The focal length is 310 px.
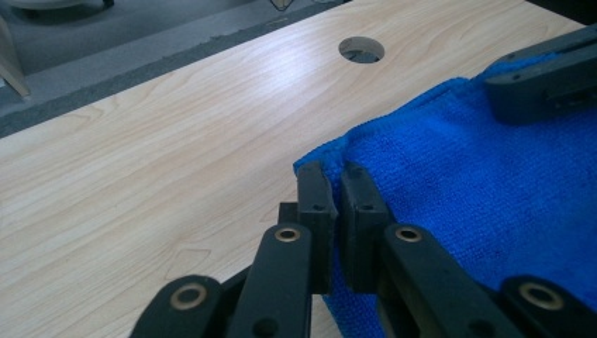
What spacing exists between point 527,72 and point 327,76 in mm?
200

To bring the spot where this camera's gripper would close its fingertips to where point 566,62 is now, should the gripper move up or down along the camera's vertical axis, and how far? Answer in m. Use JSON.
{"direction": "up", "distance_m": 0.046}

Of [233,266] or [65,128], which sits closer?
[233,266]

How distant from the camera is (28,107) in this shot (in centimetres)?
108.0

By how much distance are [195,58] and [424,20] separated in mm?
1095

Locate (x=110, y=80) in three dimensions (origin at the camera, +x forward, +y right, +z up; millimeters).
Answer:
(1165, -724, 339)

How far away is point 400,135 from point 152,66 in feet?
4.38

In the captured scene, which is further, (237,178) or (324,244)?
(237,178)

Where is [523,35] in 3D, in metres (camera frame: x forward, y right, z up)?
(0.348, 0.257, 0.153)

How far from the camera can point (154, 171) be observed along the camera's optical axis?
0.766ft

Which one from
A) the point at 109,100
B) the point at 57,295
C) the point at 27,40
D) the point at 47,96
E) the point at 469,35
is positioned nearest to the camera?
the point at 57,295

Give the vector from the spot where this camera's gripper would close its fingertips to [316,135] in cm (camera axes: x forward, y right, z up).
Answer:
(14.2, 0.5, 3.5)

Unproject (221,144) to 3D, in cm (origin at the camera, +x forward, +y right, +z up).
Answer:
(24.9, -6.3, 2.0)

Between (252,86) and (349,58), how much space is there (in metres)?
0.11

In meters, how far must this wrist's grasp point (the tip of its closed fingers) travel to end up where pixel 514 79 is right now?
0.09

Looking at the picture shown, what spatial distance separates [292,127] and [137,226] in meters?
0.14

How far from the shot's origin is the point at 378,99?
28.3cm

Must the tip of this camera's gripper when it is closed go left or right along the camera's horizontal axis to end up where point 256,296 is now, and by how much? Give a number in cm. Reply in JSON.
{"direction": "left", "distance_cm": 1.7}

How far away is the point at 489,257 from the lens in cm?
10.6

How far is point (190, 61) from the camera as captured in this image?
1243mm

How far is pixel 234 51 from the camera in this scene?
0.32m

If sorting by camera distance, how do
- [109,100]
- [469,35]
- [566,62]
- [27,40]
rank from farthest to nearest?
[27,40] → [469,35] → [109,100] → [566,62]

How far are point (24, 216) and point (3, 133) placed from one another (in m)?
1.14

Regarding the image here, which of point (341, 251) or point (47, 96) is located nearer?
point (341, 251)

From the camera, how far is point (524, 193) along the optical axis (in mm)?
110

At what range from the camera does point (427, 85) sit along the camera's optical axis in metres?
0.29

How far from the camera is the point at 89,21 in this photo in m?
1.39
